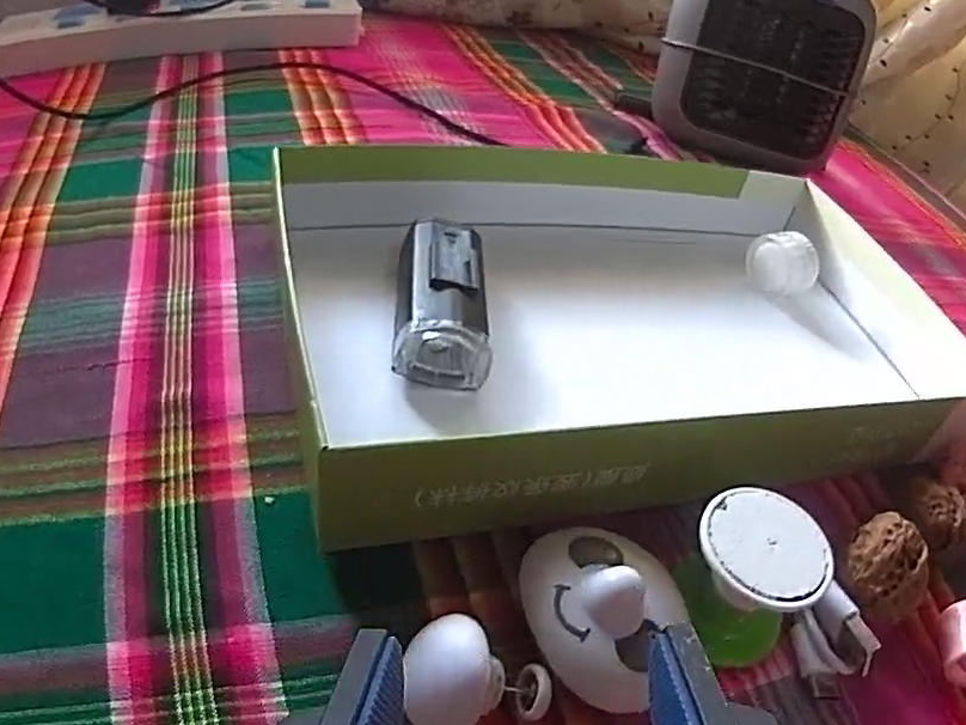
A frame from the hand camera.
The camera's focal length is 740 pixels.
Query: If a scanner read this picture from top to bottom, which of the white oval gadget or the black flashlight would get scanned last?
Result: The white oval gadget
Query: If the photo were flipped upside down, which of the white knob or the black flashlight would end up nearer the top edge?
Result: The white knob
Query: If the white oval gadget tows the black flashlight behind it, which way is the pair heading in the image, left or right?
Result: Right
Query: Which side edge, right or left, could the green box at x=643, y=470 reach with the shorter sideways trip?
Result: Right
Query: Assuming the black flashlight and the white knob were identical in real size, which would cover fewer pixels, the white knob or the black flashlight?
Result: The black flashlight
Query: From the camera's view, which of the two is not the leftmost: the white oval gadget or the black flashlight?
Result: The white oval gadget
